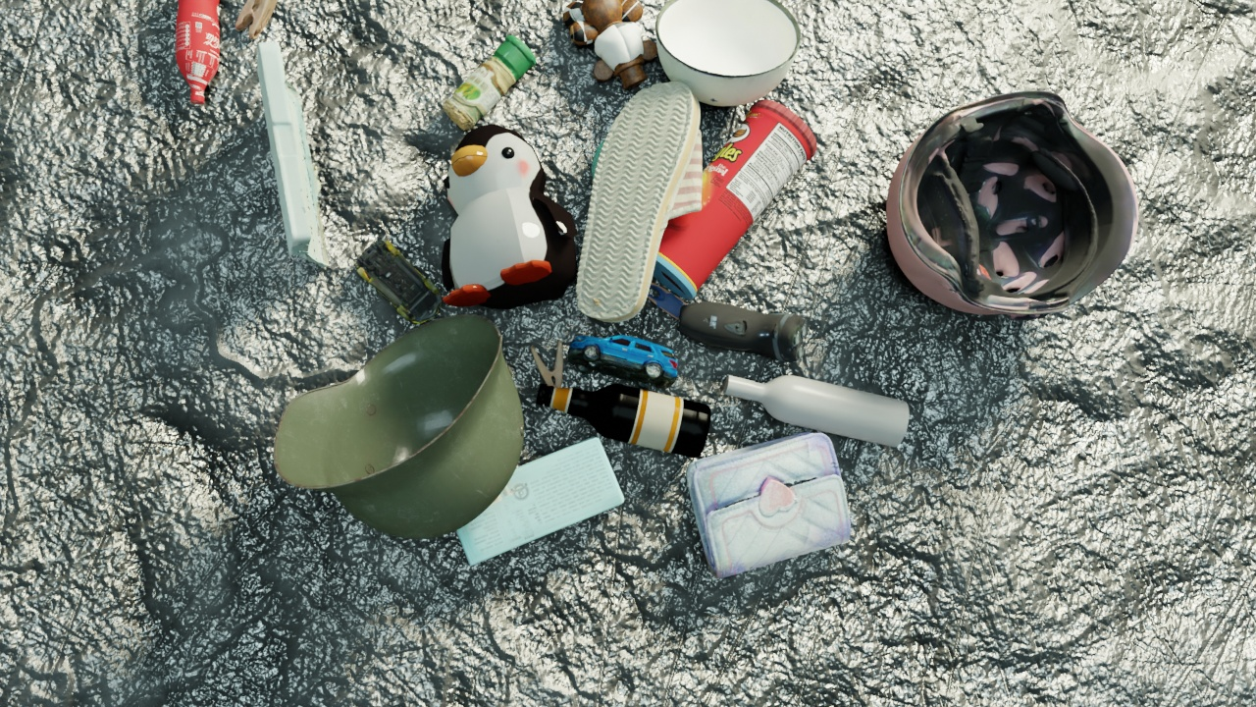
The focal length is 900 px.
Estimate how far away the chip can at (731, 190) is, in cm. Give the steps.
Edge pixels: (795, 114), (664, 287)
Actual size across the line of sight ≈ 23.4 cm
Size in the image = √((795 - 664)² + (287 - 114)²) = 217 px
Distance from the camera = focal length × actual size / size in the image = 900 × 23.4 / 217 = 97.1 cm
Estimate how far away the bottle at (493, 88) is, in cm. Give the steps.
Edge pixels: (525, 43), (452, 121)
Actual size across the line of sight ≈ 11.6 cm
Size in the image = √((525 - 452)² + (121 - 43)²) = 107 px
Distance from the camera = focal length × actual size / size in the image = 900 × 11.6 / 107 = 97.6 cm
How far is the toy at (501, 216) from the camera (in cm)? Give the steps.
Edge pixels: (503, 126), (503, 309)
Actual size across the line of sight ≈ 19.0 cm
Size in the image = 309 - 126 = 183 px
Distance from the camera = focal length × actual size / size in the image = 900 × 19.0 / 183 = 93.4 cm
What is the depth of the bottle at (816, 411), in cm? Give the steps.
Edge pixels: (725, 383), (908, 425)
Actual size across the line of sight ≈ 20.3 cm
Size in the image = √((908 - 725)² + (425 - 383)²) = 188 px
Distance from the camera = focal length × actual size / size in the image = 900 × 20.3 / 188 = 97.2 cm
